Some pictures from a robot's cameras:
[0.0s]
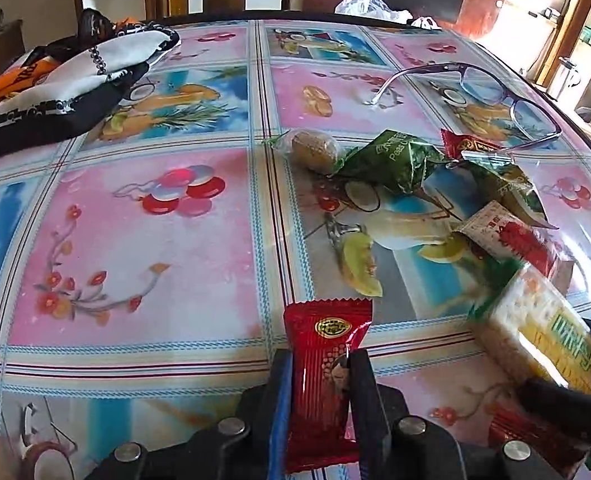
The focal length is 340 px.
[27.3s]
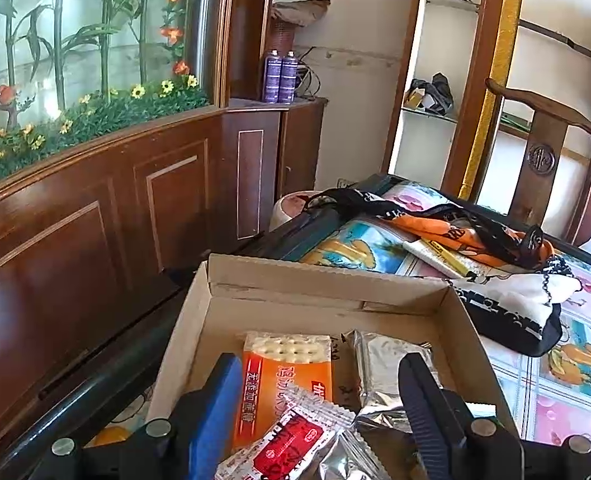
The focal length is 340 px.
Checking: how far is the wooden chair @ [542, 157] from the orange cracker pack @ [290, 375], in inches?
around 40.7 in
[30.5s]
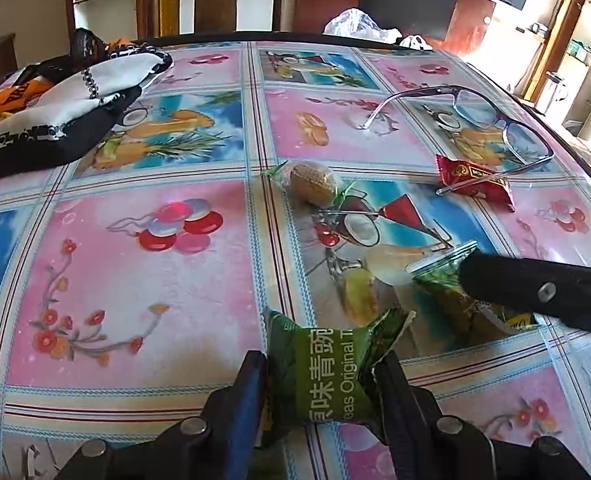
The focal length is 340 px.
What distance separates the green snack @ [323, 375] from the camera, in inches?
around 4.0 in
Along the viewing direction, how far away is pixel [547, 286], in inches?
around 3.4 in
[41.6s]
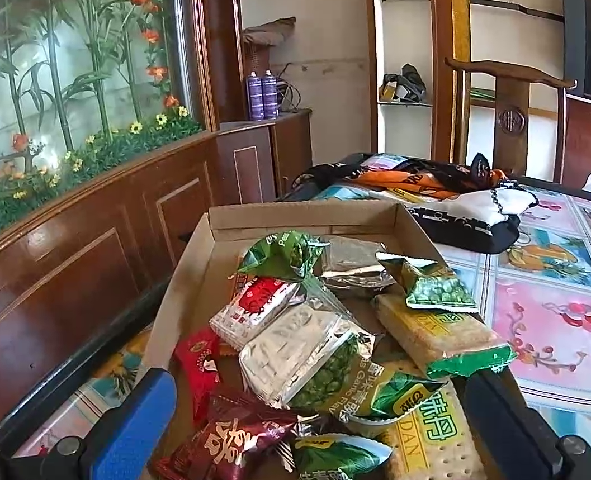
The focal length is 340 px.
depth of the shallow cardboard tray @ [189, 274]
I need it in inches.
around 11.1 in
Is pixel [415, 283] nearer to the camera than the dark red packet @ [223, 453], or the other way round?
the dark red packet @ [223, 453]
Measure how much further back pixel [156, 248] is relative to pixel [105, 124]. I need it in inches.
around 6.8 in
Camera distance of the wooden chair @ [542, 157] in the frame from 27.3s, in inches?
around 32.5 in
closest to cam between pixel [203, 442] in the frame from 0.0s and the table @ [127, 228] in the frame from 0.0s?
pixel [203, 442] in the frame from 0.0s
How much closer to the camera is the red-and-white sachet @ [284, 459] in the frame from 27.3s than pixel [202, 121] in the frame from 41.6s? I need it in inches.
45.4 in
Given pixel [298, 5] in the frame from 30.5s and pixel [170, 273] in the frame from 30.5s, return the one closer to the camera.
pixel [170, 273] in the frame from 30.5s
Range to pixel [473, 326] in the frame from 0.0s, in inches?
around 5.6 in
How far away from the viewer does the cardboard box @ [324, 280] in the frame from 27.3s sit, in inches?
around 10.5 in
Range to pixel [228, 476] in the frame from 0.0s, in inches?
around 2.4 in
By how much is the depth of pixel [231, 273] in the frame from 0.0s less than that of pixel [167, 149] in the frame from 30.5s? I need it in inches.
3.1 in
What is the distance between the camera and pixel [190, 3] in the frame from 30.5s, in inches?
around 43.0 in
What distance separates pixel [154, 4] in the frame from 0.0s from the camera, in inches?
around 39.2 in
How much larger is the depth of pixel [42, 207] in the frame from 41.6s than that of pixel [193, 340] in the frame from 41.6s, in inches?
around 19.9 in
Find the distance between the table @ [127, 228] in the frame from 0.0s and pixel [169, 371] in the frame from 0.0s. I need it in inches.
around 3.2 in
